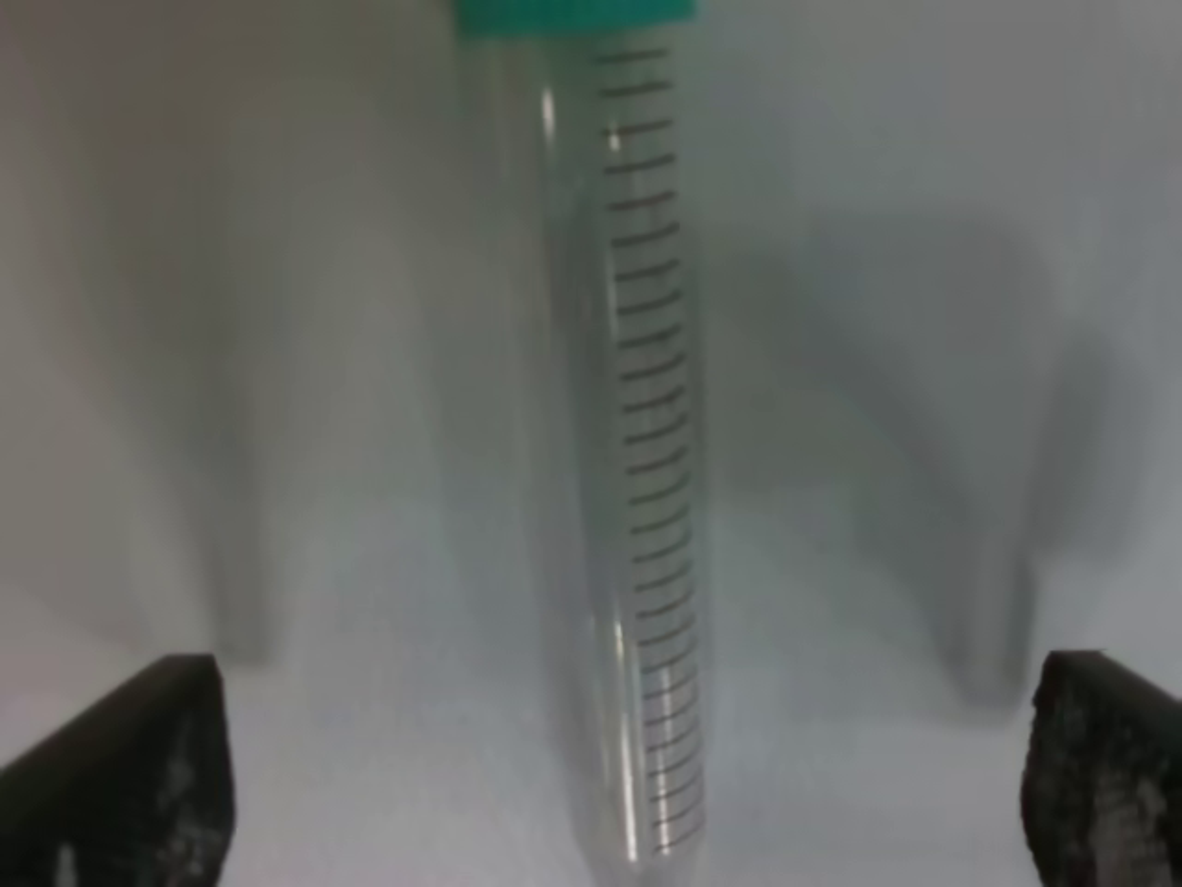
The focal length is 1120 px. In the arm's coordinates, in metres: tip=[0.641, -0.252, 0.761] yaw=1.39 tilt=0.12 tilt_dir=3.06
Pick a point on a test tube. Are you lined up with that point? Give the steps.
Test tube: pixel (619, 425)
Where the gripper would land: (613, 656)
Gap right in the picture ≈ 0.000 m
Gap up in the picture ≈ 0.029 m
Picture right, in the arm's axes = (cos(yaw), sin(yaw)) = (cos(1.39), sin(1.39)) = (0.180, 0.984)
Picture up, in the arm's axes = (-sin(yaw), cos(yaw)) = (-0.984, 0.180)
Move = gap right · picture right + gap up · picture up = 0.000 · (0.180, 0.984) + 0.029 · (-0.984, 0.180) = (-0.029, 0.005) m
Target = tip + move = (0.641, -0.252) + (-0.029, 0.005) = (0.612, -0.247) m
Distance to move = √((-0.029)² + 0.005²) = 0.029 m
Lined up (within 0.02 m)? 0.029 ≥ 0.02, so no
